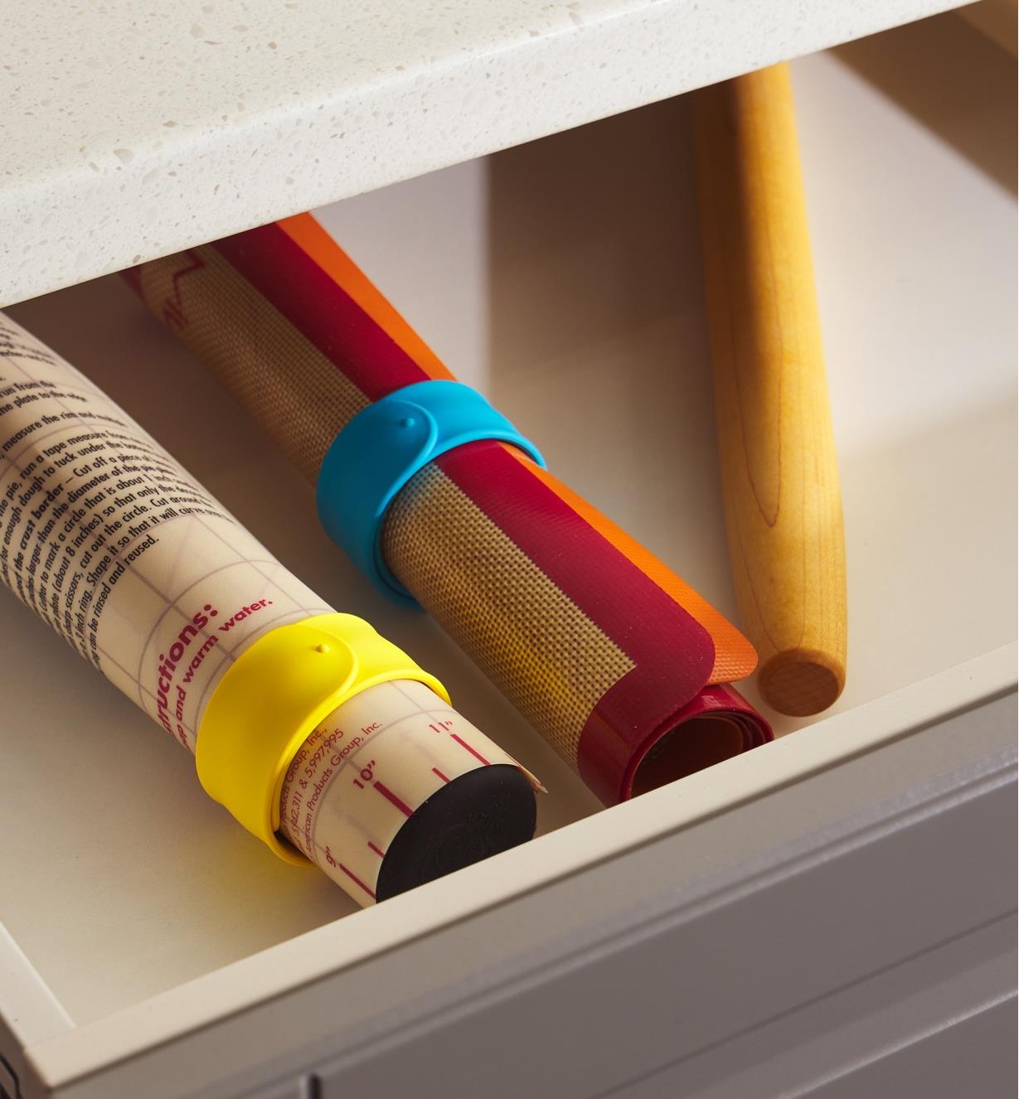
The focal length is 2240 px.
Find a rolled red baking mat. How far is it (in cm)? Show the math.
Position in the image: (462, 509)
Edge pixels: (194, 249), (717, 759)
Apparent size = √((717 - 194)² + (759 - 249)²) = 730 px
True size ≈ 22.6 cm
Depth = focal length · true size / apparent size = 2240 · 22.6 / 730 = 69.3 cm
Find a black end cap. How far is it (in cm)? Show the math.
Position in the image: (459, 828)
Edge pixels: (375, 887), (529, 782)
Apparent size = √((529 - 375)² + (887 - 782)²) = 186 px
True size ≈ 5.1 cm
Depth = focal length · true size / apparent size = 2240 · 5.1 / 186 = 61.4 cm
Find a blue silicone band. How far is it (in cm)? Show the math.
Position in the image: (397, 462)
Edge pixels: (331, 536), (469, 387)
Apparent size = √((469 - 331)² + (536 - 387)²) = 203 px
True size ≈ 6.4 cm
Depth = focal length · true size / apparent size = 2240 · 6.4 / 203 = 70.6 cm
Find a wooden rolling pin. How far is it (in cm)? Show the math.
Position in the image: (773, 390)
Edge pixels: (742, 78), (803, 711)
Apparent size = √((803 - 742)² + (711 - 78)²) = 636 px
True size ≈ 22.0 cm
Depth = focal length · true size / apparent size = 2240 · 22.0 / 636 = 77.5 cm
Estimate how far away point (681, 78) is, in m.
0.647
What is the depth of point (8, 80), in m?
0.586
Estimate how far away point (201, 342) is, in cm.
78.7
